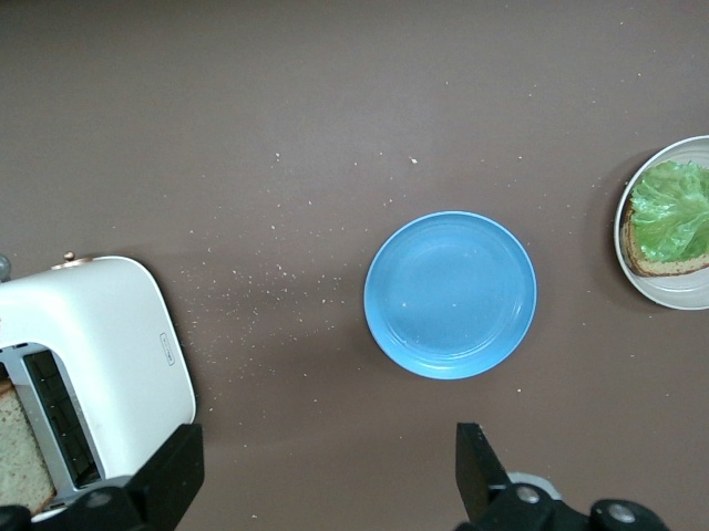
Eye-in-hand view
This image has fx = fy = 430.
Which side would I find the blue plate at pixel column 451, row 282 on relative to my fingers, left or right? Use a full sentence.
With the gripper as reference, the blue plate at pixel column 451, row 282 sits to the right.

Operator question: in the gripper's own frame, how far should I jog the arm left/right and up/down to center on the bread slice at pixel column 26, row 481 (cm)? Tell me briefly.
Go 26.6 cm left and 13.0 cm down.

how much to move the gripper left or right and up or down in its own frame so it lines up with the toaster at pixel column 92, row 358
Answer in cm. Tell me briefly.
It's 21.5 cm left and 3.0 cm down.

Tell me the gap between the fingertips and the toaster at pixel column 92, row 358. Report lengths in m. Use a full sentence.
The gap between the jaw tips and the toaster at pixel column 92, row 358 is about 0.291 m.

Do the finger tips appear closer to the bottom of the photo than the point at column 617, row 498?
No.

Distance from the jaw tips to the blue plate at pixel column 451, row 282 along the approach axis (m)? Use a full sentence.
Only counting the approach direction, the blue plate at pixel column 451, row 282 is forward of the fingertip plane by 0.345 m.

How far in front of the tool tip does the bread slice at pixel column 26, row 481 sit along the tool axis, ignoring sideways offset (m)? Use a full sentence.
The axial distance from the jaws to the bread slice at pixel column 26, row 481 is 0.179 m.

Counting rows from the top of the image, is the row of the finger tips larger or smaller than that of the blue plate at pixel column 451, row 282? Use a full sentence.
The row number is larger for the finger tips.

